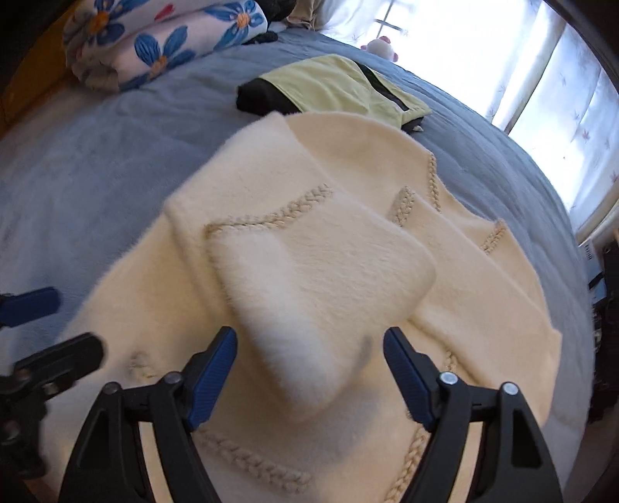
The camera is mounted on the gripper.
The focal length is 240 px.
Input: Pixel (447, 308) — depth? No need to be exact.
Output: Around 8 in
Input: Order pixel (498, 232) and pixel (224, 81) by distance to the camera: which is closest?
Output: Pixel (498, 232)
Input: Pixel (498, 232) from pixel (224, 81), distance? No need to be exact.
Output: Around 23 in
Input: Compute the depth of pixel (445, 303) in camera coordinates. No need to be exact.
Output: Around 8 in
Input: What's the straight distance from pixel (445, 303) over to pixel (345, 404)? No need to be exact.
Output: Around 5 in
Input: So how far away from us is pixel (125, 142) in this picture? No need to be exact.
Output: Around 9 in
